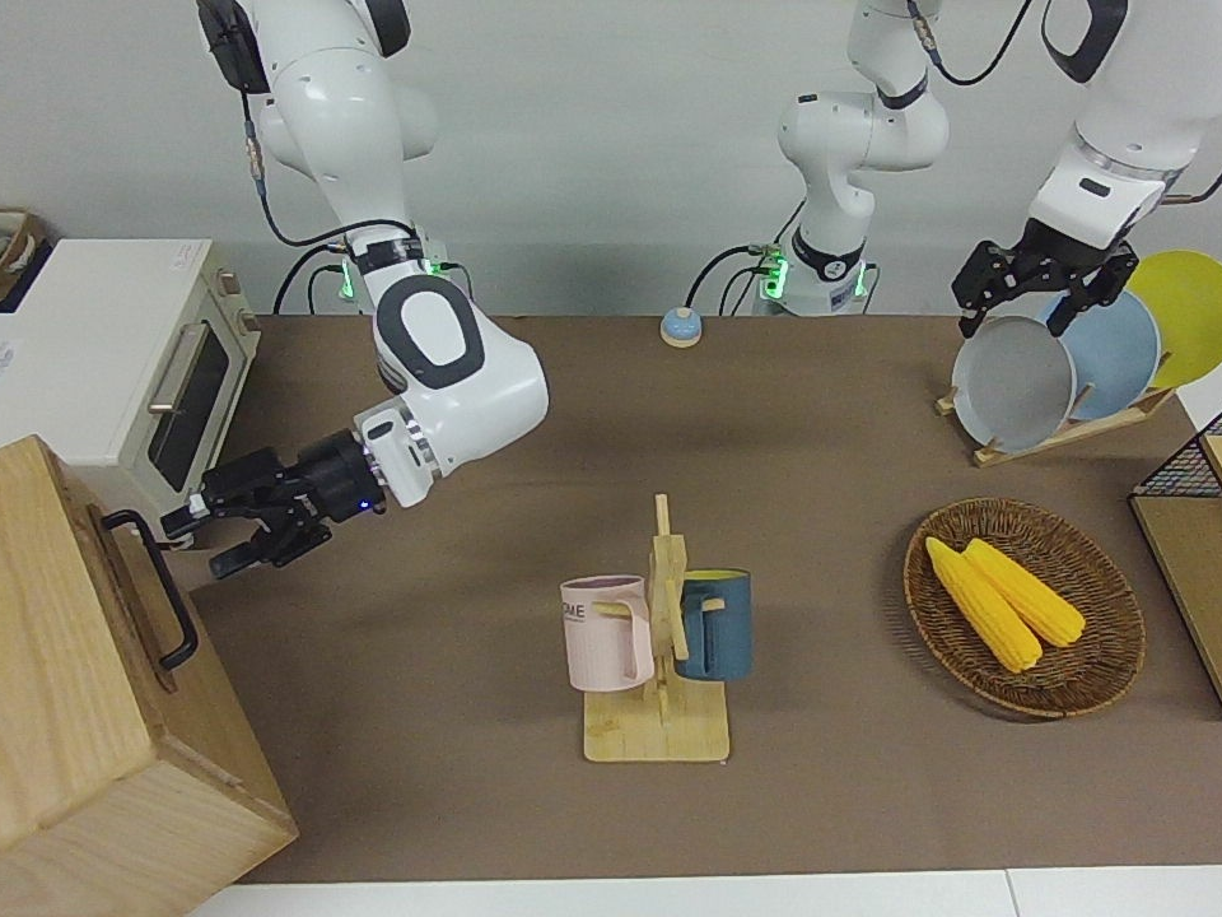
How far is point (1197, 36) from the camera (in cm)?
51.4
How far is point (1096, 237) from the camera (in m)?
0.593
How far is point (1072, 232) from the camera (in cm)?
60.0
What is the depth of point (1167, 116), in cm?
55.4
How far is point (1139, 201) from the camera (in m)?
0.592
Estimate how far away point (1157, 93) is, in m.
0.547
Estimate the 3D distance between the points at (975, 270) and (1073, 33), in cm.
19.5
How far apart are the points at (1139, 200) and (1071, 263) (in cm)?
8.3
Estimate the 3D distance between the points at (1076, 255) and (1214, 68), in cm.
16.6
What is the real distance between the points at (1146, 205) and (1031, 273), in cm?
11.3
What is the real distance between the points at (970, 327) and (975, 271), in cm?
7.1
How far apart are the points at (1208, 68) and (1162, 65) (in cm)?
2.7
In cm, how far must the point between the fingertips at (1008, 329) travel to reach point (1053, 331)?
4.3
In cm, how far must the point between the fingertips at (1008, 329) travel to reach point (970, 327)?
5.1
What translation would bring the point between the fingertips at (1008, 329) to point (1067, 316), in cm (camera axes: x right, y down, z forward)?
4.5, -0.8, -2.5
